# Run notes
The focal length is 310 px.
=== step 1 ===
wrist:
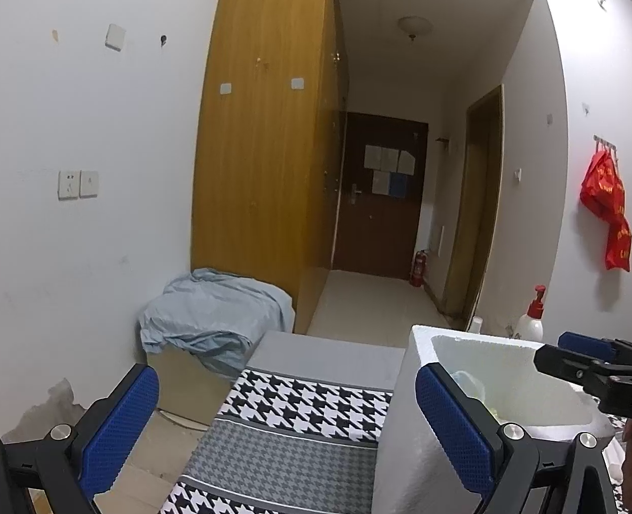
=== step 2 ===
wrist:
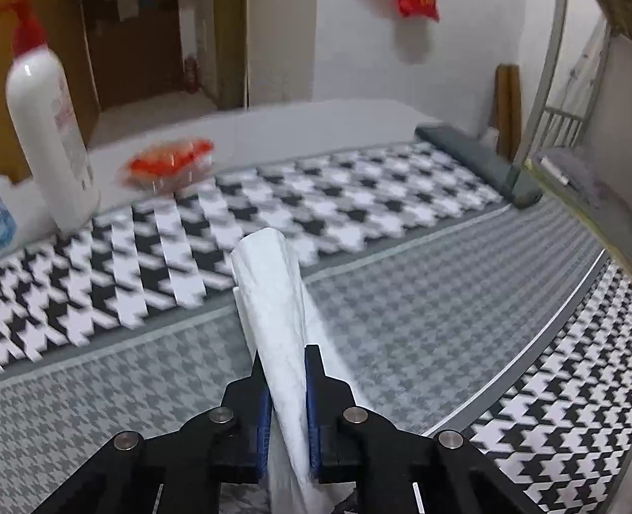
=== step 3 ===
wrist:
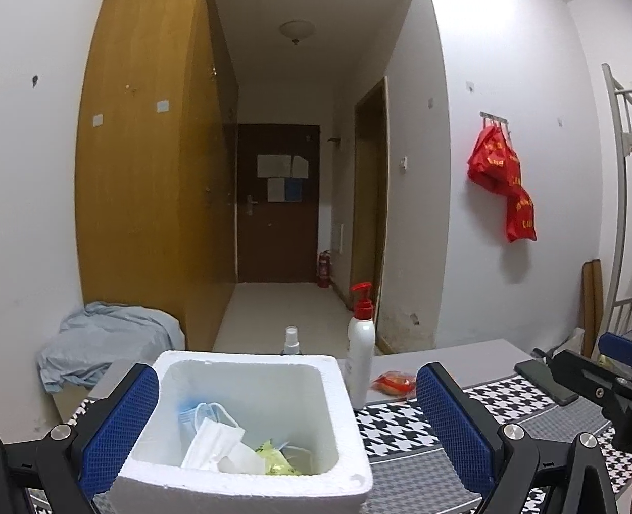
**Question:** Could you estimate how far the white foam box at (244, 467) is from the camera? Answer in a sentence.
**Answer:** It's roughly 0.23 m from the lens.

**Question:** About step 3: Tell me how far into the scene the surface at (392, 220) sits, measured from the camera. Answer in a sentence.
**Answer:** The depth is 2.12 m.

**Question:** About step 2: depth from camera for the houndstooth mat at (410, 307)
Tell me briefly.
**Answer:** 0.17 m or so.

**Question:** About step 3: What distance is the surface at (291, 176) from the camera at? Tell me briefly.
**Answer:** 3.88 m or so.

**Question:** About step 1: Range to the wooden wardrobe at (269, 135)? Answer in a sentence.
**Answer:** It's about 1.39 m away.

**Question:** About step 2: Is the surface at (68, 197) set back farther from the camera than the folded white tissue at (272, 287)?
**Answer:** Yes

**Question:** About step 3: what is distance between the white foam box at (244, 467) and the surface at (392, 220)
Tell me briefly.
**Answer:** Roughly 2.04 m in a straight line.

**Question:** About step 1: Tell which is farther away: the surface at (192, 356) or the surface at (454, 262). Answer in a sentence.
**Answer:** The surface at (454, 262) is deeper.

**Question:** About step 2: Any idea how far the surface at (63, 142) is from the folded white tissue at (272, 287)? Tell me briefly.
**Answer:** Roughly 0.19 m in a straight line.

